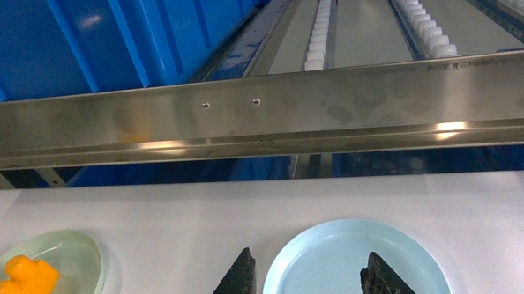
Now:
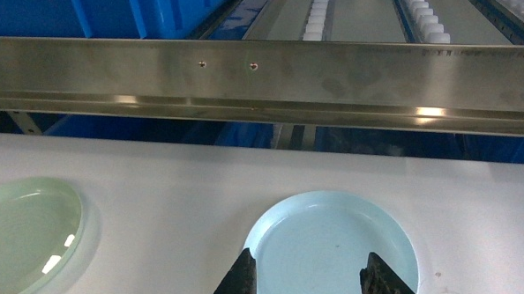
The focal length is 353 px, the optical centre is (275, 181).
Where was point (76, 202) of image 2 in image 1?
[96, 252]
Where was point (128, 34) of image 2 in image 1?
[132, 85]
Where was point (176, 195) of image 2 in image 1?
[194, 236]
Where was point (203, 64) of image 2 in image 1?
[206, 105]
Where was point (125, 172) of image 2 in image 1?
[143, 216]
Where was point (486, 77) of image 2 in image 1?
[499, 86]
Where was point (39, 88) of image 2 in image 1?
[55, 144]
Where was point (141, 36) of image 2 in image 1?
[144, 85]
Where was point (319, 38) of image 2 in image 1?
[321, 65]
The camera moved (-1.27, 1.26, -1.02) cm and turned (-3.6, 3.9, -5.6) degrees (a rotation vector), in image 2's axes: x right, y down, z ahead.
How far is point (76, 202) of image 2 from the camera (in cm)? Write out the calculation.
In image 1: (96, 252)
Lens distortion: small
Corrected for the turn = (96, 252) rotated by (3.6, -3.9, 5.6) degrees = (61, 212)
Disparity in x = 61 - 76 = -15 px
Pixels from centre = 61 - 275 = -214 px
Depth = (focal length * move right - pixels from centre * move ahead) / disparity = (353 * (-1.27) - (-214) * (-1.02)) / (-15) = (-448.31 - 218.28) / (-15) = -666.59 / (-15) = 44.4 cm
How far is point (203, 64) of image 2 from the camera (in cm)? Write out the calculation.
In image 1: (206, 105)
Lens distortion: small
Corrected for the turn = (206, 105) rotated by (3.6, -3.9, 5.6) degrees = (189, 72)
Disparity in x = 189 - 203 = -14 px
Pixels from centre = 189 - 275 = -86 px
Depth = (focal length * move right - pixels from centre * move ahead) / disparity = (353 * (-1.27) - (-86) * (-1.02)) / (-14) = (-448.31 - 87.72) / (-14) = -536.03 / (-14) = 38.3 cm
